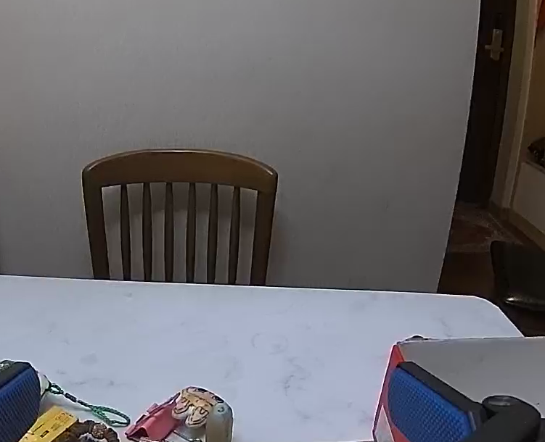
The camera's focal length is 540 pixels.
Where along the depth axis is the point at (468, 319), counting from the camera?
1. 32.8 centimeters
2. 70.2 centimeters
2
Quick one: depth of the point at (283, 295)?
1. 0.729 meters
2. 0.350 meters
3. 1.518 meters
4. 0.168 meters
1
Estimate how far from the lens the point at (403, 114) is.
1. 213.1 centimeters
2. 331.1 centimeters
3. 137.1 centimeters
3
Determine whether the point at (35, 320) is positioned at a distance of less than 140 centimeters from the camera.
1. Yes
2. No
1
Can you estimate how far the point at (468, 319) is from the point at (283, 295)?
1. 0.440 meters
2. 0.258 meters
2
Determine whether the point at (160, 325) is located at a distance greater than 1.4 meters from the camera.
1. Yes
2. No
2
